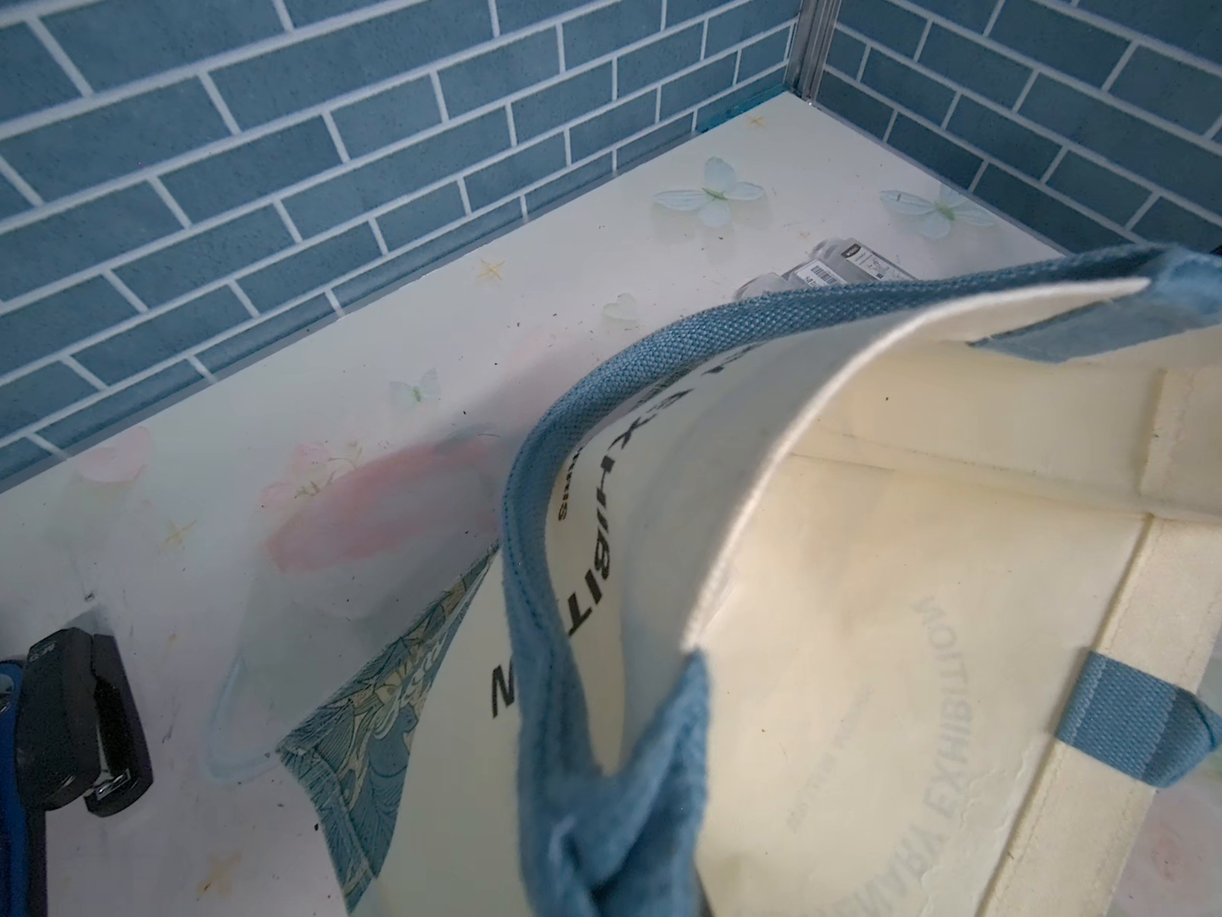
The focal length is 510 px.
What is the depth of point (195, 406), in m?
0.42
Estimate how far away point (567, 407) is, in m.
0.15
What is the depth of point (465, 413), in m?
0.42
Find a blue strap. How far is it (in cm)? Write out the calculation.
Pixel: (1132, 720)
Endpoints: (1125, 774), (1166, 681)
Size in pixels = √((1166 − 1125)² + (774 − 681)²) = 102 px
Actual size ≈ 3.6 cm
Depth = focal length × actual size ÷ size in pixels = 510 × 3.6 ÷ 102 = 18.0 cm
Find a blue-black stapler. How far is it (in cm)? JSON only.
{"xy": [32, 737], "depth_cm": 27.9}
